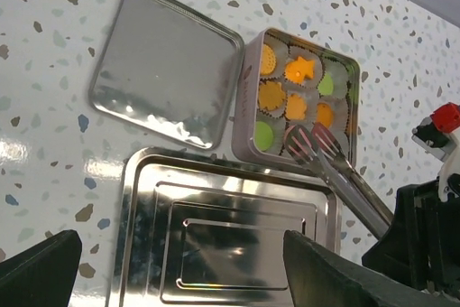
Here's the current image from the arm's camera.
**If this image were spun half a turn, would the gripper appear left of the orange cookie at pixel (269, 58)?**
no

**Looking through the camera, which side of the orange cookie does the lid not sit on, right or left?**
right

